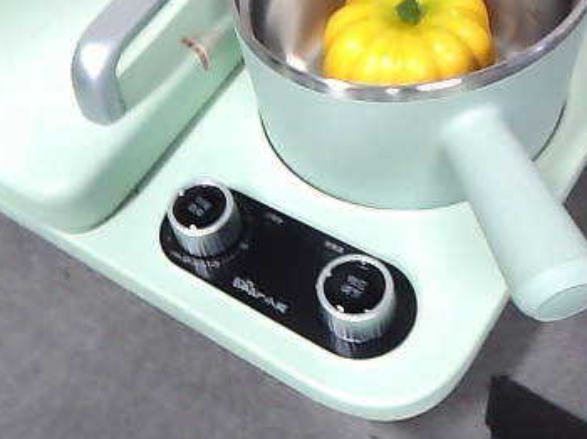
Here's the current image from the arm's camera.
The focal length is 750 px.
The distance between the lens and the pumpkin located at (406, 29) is 0.358m.
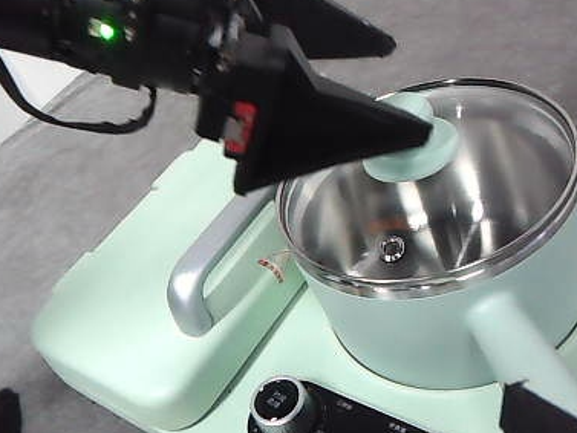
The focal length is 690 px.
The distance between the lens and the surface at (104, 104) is 0.919m.
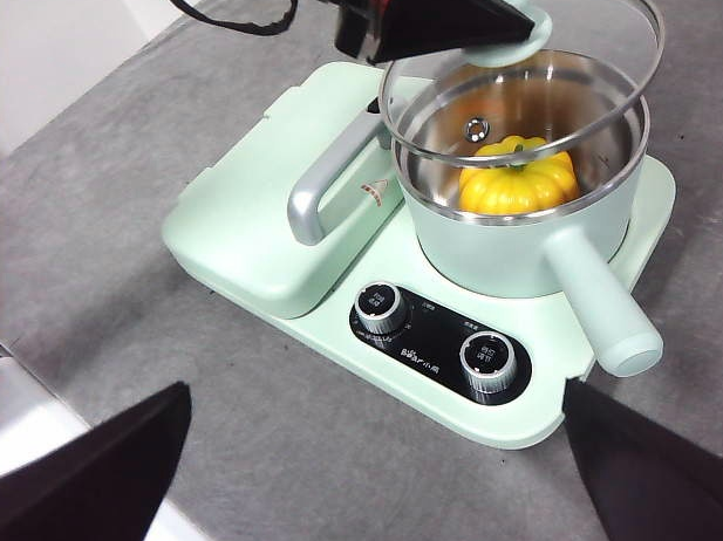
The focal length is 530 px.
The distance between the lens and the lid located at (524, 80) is 0.367m.
